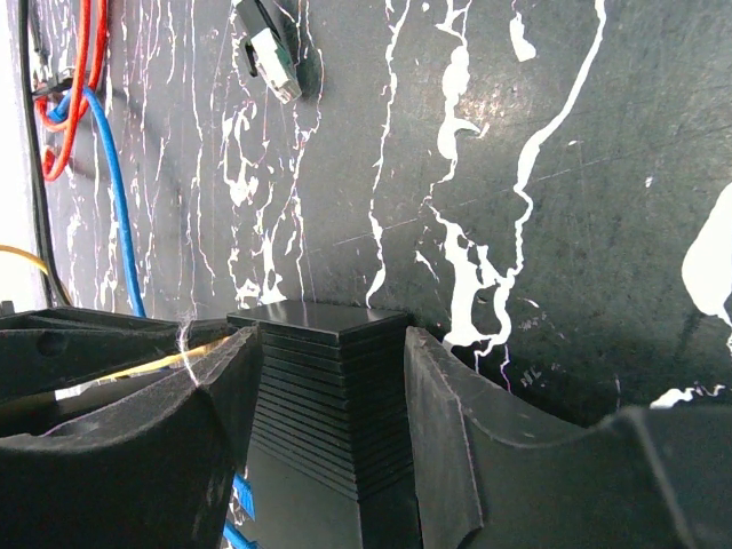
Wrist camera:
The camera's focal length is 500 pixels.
Give me the depth of the point at column 244, row 132. Answer in millimeters.
approximately 215 millimetres
So how far away from us is the point at column 87, row 259 in this picture? Answer in millimeters.
approximately 435 millimetres
Is the point at column 141, row 400 or the point at column 379, row 127 the nearer one?
the point at column 141, row 400
I want the depth gap: how far behind the point at column 220, row 352 is the point at column 238, row 87? Answer in millimeters.
approximately 96 millimetres
Does the point at column 259, row 446 fall at a range of less than 230 millimetres from the camera? Write 1 for yes and 0 for no.
1
